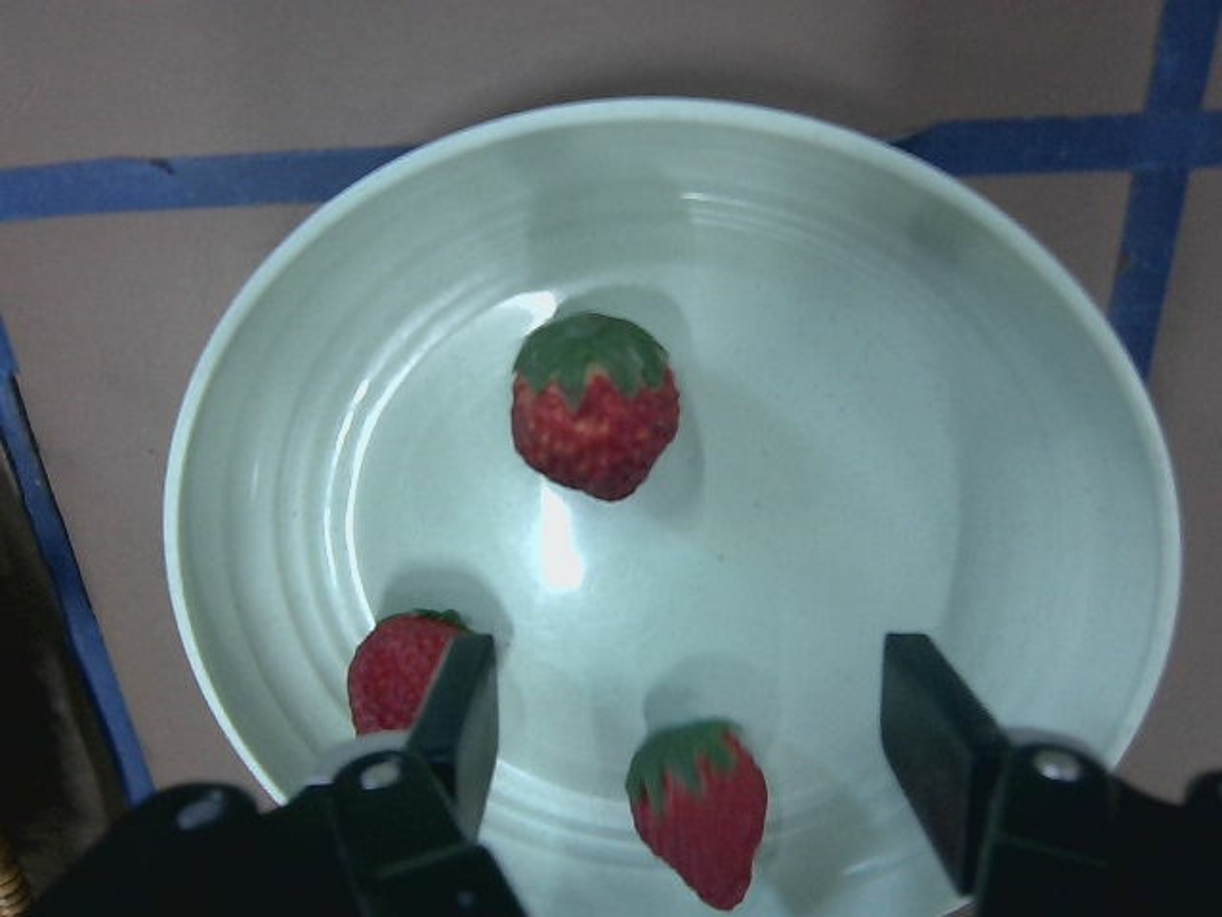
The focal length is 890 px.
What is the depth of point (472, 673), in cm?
13.6
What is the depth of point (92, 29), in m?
0.16
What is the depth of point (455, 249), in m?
0.16
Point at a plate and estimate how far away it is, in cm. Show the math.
Position in the image: (919, 444)
Edge pixels: (167, 508), (1175, 508)
Span in pixels = 1175 - 167 = 1008 px
Real span ≈ 18.5 cm
Distance from the camera = focal length * real span / span in pixels = 890 * 18.5 / 1008 = 16.3 cm
